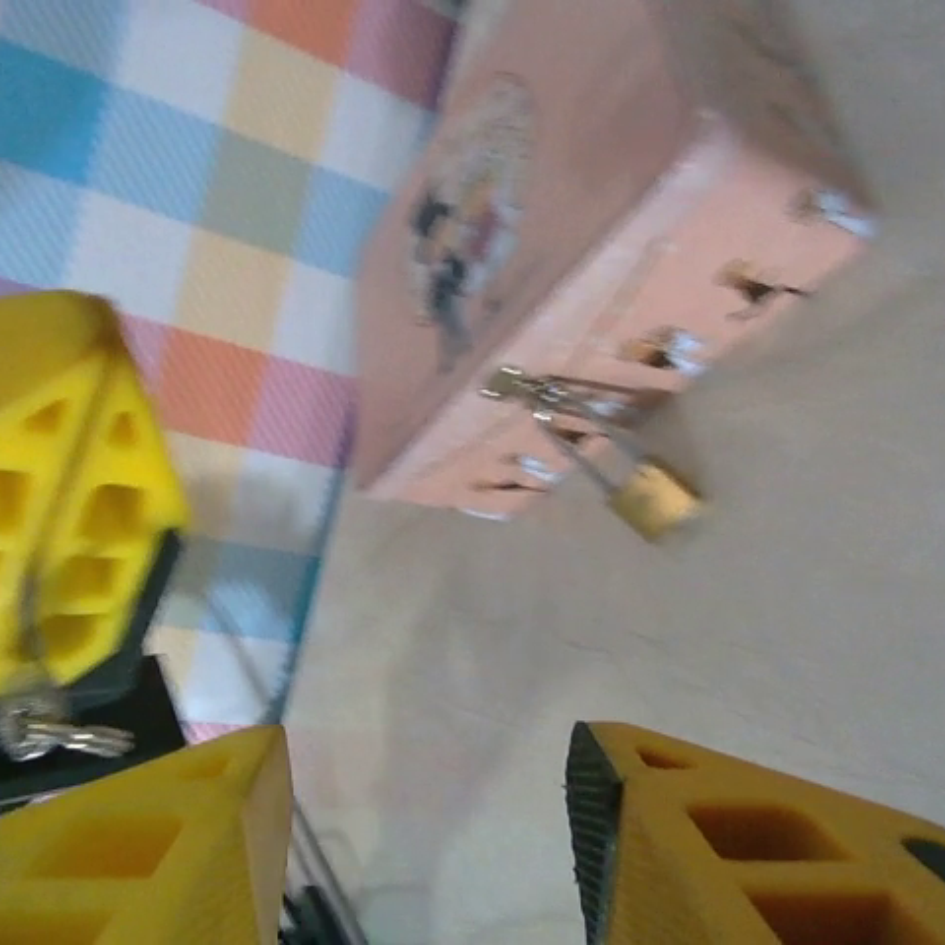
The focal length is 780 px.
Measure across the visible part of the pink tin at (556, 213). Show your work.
Actual size ~ 24.8 cm
Endpoints: (356, 362), (791, 40)
Size in pixels = sqrt((791 - 356)**2 + (362 - 40)**2) = 541 px
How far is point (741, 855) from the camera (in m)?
0.073
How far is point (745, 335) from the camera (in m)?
0.303
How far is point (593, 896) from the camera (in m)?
0.083
